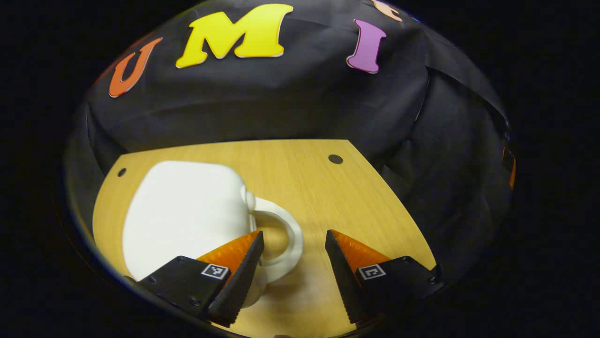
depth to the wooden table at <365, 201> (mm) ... 399
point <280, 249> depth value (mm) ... 277
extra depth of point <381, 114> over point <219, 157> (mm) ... 76
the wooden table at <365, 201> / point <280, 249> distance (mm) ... 280
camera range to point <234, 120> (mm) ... 433
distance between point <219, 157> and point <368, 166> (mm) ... 544
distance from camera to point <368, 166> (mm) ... 525
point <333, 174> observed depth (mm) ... 470
